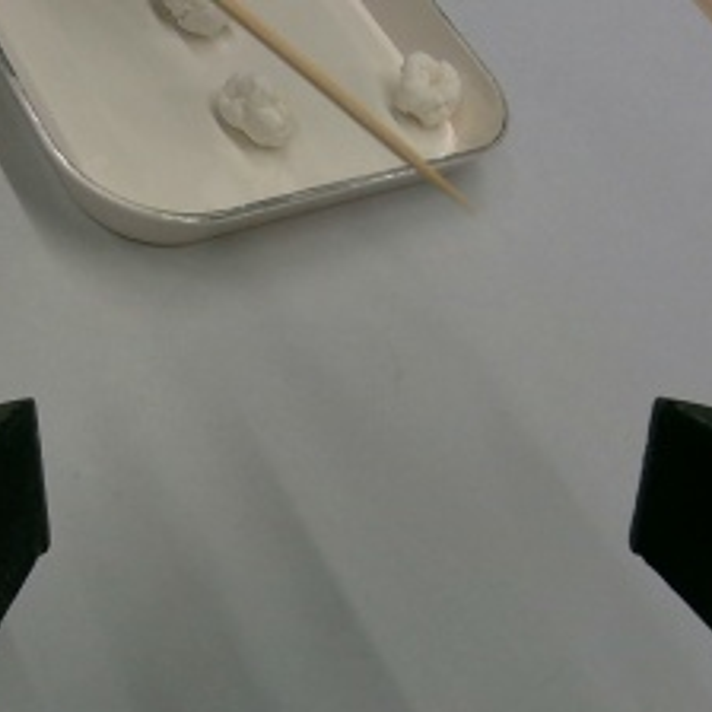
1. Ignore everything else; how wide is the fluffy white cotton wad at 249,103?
1.3 centimeters
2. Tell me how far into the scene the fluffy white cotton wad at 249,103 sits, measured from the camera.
18.5 centimeters
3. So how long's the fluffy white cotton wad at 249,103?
2.4 centimeters
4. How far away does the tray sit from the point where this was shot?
18.5 centimeters
